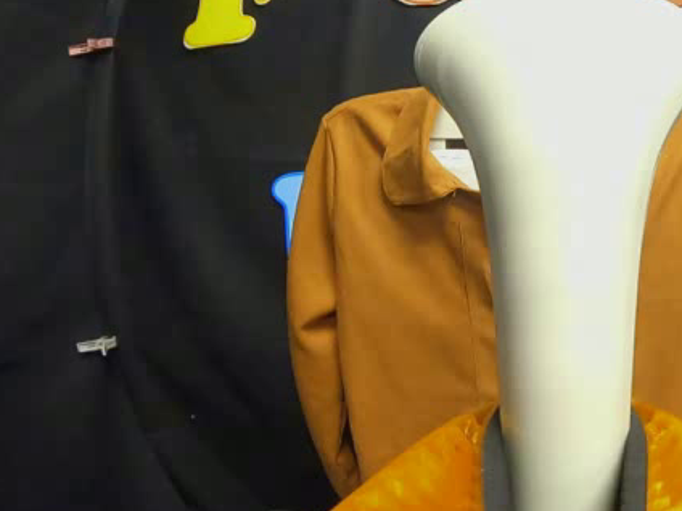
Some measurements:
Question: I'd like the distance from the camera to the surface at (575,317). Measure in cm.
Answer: About 10.6 cm

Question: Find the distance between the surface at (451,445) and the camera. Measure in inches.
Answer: About 4.7 in

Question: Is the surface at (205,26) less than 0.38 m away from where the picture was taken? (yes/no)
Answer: No

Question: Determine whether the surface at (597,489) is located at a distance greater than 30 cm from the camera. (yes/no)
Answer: No

